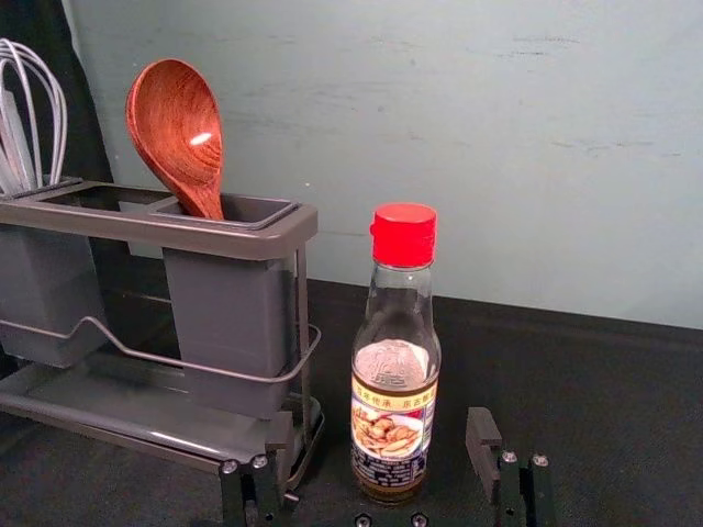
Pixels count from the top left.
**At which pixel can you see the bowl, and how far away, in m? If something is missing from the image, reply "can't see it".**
can't see it

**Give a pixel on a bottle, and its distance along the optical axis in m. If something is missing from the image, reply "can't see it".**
column 395, row 362, 0.22m

